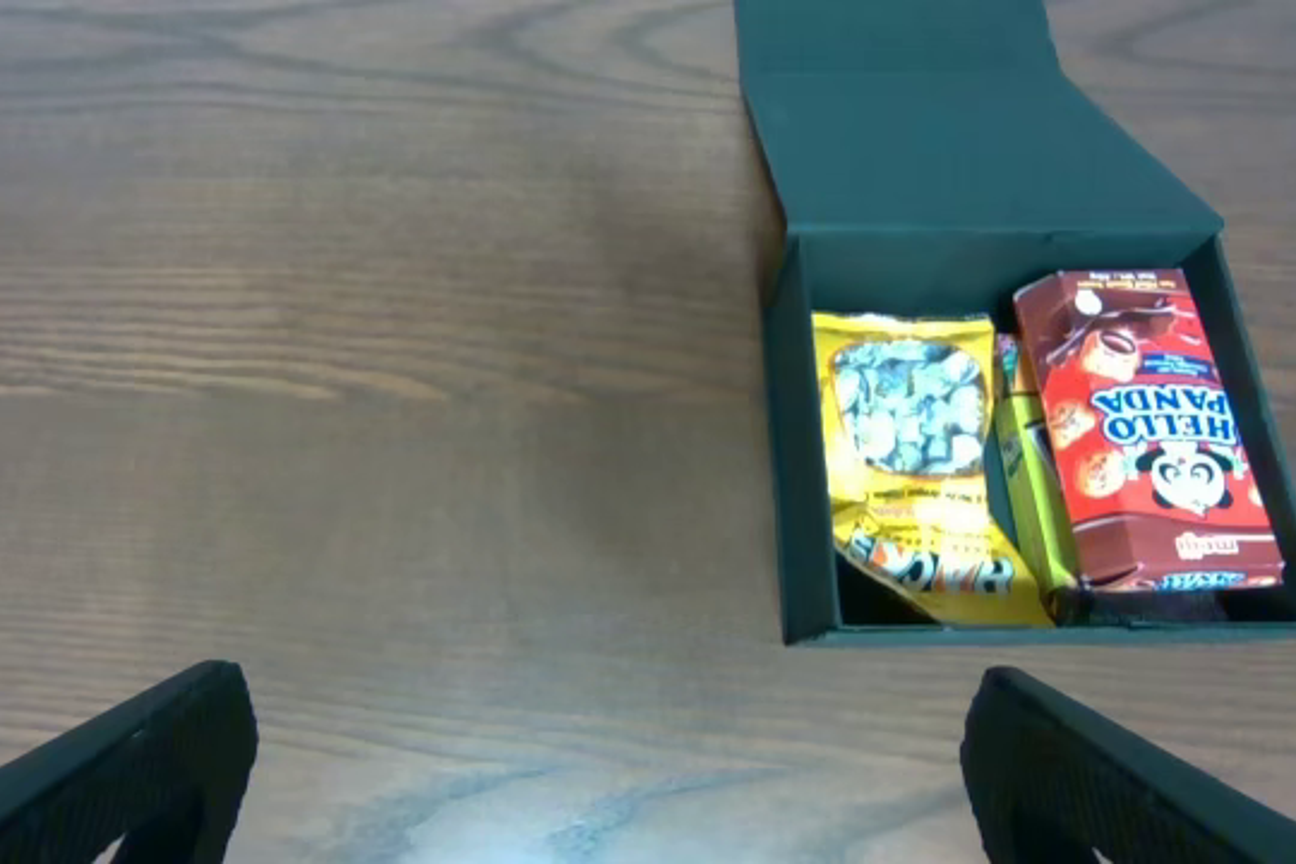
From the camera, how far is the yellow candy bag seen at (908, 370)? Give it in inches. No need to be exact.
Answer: 15 inches.
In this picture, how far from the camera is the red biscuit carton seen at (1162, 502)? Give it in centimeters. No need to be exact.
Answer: 31 centimeters.
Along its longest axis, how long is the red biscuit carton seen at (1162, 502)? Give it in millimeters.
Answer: 145 millimeters.
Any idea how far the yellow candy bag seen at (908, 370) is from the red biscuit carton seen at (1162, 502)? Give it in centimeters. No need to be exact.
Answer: 12 centimeters.
